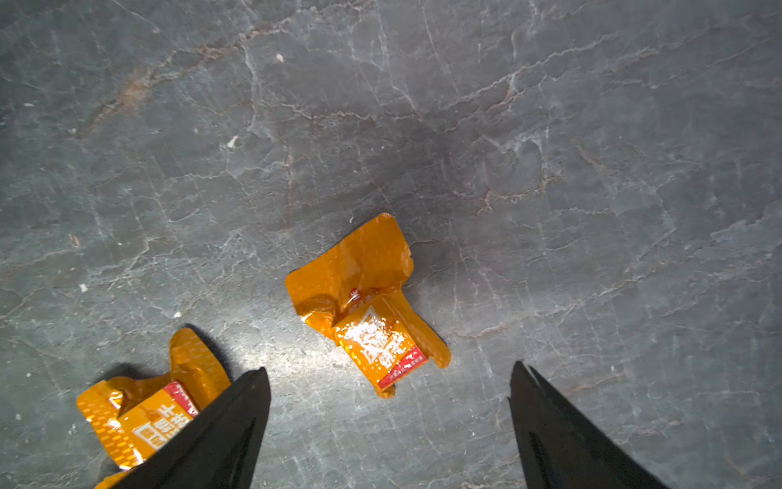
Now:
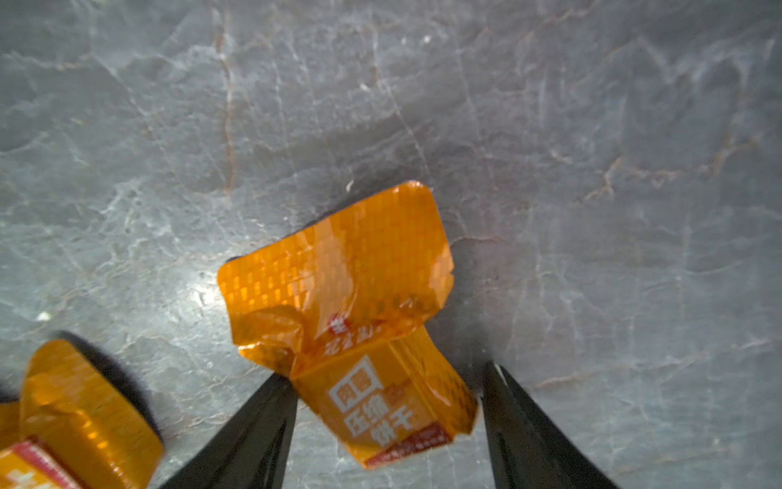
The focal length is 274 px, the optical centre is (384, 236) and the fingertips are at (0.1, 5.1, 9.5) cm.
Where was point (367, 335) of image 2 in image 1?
[371, 298]
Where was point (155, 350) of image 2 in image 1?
[240, 331]
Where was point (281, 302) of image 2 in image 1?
[321, 292]
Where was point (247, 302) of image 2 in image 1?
[302, 294]
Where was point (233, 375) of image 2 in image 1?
[286, 344]
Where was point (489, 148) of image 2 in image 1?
[421, 193]
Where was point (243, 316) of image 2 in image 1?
[301, 302]
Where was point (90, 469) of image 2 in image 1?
[203, 404]
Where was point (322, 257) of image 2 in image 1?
[342, 260]
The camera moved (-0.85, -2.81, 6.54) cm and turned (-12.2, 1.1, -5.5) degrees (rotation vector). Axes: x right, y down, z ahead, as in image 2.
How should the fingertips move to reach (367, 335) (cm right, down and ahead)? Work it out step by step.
Match in image 1: (371, 298)
Lens distortion: small
Without the rotation = (371, 298) rotated by (12.2, -1.1, 5.5) degrees = (363, 237)
Parallax in y = 237 - 335 = -98 px
Pixels from centre = 237 - 236 = 1 px
Depth = (focal length × move down - pixels from centre × move ahead) / parallax = (274 × (-2.81) - 1 × 6.54) / (-98) = (-769.94 - 6.54) / (-98) = -776.48 / (-98) = 7.9 cm
Right of the camera ≈ -0.5 cm
Down from the camera ≈ 2.7 cm
Offset = (right, down, depth) - fingertips = (-0.5, 2.7, 7.9) - (0.1, 5.1, 9.5) = (-0.6, -2.4, -1.6) cm
Would closing now pinch that exact spot? no
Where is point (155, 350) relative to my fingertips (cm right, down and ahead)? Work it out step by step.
Match in image 1: (240, 331)
Lens distortion: small
Without the rotation = (240, 331) rotated by (12.2, -1.1, 5.5) degrees = (234, 256)
Parallax in y = 256 - 350 = -94 px
Pixels from centre = 256 - 236 = 20 px
Depth = (focal length × move down - pixels from centre × move ahead) / parallax = (274 × (-2.81) - 20 × 6.54) / (-94) = (-769.94 - 130.8) / (-94) = -900.74 / (-94) = 9.6 cm
Right of the camera ≈ -8.1 cm
Down from the camera ≈ 3.7 cm
Offset = (right, down, depth) - fingertips = (-8.1, 3.7, 9.6) - (0.1, 5.1, 9.5) = (-8.2, -1.4, 0.1) cm
Would closing now pinch that exact spot? no
